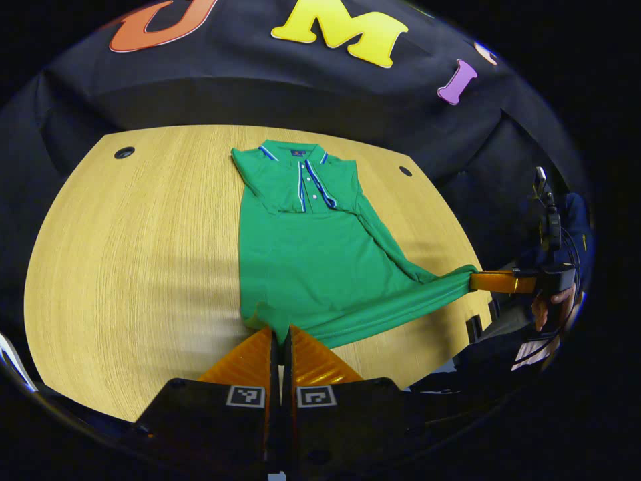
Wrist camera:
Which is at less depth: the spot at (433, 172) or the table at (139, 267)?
the table at (139, 267)

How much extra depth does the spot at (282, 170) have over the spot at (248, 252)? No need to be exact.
136 millimetres

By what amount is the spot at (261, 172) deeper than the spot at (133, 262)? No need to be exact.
180 millimetres

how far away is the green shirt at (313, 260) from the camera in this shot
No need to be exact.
303 millimetres

